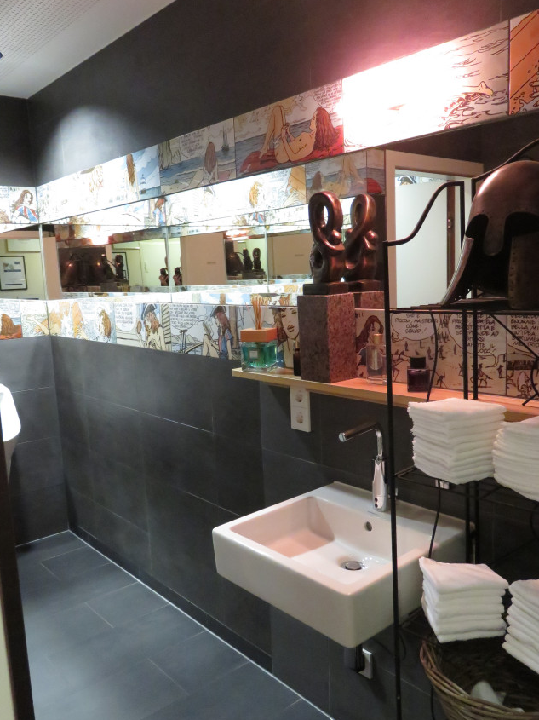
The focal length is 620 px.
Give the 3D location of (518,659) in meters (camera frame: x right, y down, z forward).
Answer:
(0.54, 0.65, 1.33)

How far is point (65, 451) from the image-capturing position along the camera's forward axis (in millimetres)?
3999

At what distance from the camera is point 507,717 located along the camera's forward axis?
1197 millimetres

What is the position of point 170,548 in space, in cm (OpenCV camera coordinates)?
(-49, 94, 306)

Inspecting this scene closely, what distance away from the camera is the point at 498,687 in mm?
1397

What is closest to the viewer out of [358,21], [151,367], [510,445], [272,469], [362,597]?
[510,445]

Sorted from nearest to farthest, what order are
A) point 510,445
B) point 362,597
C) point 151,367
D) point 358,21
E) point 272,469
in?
point 510,445 → point 362,597 → point 358,21 → point 272,469 → point 151,367

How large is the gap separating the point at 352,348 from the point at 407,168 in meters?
0.55

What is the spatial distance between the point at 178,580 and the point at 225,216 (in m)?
1.77

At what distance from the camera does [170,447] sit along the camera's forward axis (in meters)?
2.96

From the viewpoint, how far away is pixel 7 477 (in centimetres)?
201

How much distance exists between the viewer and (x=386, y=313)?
1383mm

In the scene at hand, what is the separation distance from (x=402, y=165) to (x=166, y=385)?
160cm

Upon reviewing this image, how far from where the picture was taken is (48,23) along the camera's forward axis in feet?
9.10

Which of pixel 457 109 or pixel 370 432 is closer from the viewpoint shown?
pixel 457 109

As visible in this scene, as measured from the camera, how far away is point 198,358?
2707mm

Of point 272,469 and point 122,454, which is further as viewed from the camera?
point 122,454

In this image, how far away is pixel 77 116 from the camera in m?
3.38

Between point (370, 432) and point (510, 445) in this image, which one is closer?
point (510, 445)

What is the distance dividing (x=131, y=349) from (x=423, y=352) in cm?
179

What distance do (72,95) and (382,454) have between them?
2709 mm

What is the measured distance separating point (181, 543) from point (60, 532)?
1.46 m

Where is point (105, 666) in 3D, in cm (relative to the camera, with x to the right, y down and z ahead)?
(-71, 132, 264)
